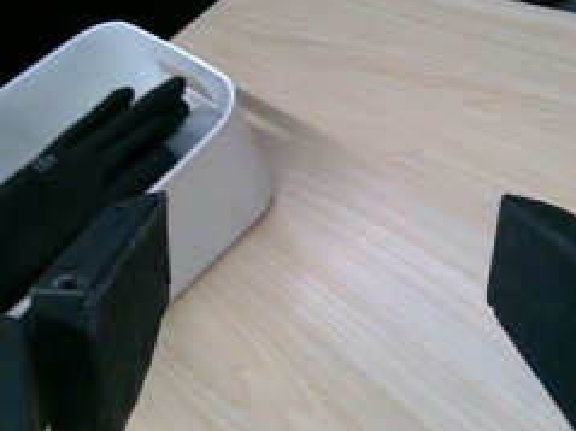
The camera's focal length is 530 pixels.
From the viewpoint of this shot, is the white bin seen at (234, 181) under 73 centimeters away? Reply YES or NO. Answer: YES
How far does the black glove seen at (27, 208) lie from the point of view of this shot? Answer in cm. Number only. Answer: 28.7
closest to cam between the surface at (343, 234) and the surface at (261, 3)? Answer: surface at (343, 234)
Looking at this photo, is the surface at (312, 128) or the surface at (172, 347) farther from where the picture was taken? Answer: surface at (312, 128)
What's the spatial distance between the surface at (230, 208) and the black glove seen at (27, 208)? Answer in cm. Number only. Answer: 11.5
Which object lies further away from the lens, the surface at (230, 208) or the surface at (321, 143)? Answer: surface at (321, 143)
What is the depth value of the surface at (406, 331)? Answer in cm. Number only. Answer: 28.9
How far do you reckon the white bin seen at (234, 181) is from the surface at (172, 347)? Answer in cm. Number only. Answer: 11.0
